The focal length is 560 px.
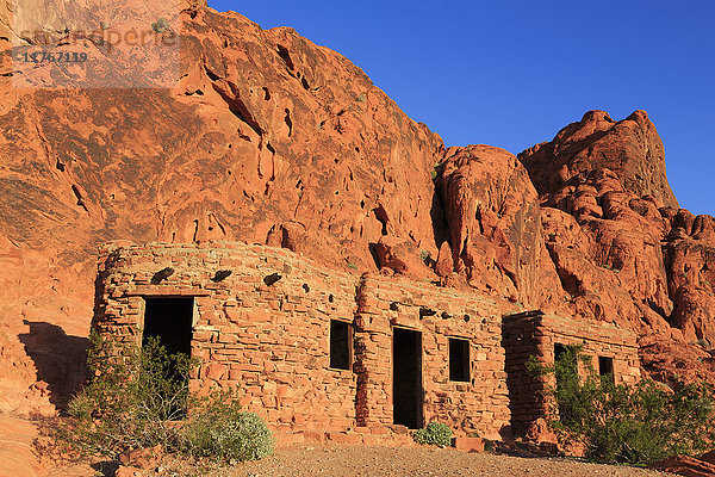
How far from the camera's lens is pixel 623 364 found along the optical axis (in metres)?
19.9

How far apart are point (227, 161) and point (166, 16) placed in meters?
9.14

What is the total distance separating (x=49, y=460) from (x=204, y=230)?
15424 mm

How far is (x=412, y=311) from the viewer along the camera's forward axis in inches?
651

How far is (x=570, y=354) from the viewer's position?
1748 cm

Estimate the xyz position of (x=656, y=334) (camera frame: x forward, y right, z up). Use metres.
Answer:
(38.56, 20.53, -6.60)

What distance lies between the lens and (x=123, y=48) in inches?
1101

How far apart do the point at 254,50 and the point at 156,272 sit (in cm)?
2109

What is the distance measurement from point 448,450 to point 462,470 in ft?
13.5

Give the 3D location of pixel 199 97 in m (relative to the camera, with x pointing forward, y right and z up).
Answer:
(28.05, -7.90, 7.06)

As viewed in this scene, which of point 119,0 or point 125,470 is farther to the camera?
point 119,0

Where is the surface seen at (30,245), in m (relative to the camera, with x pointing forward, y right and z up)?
(21.31, -12.44, -0.25)

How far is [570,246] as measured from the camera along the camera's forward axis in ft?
139

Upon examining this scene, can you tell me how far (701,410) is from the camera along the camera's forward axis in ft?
47.0

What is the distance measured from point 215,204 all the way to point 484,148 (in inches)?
889

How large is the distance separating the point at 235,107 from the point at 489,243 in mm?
17136

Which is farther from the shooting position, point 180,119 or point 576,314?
point 576,314

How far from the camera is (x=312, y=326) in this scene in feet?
47.9

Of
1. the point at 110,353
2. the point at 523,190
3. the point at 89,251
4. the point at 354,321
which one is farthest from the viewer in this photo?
the point at 523,190

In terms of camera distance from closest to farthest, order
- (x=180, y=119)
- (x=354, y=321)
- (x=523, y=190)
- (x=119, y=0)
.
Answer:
(x=354, y=321)
(x=180, y=119)
(x=119, y=0)
(x=523, y=190)

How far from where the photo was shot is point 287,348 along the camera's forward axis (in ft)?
45.2

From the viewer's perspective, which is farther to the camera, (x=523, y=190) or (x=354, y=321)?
(x=523, y=190)

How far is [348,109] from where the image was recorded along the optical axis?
34938 millimetres
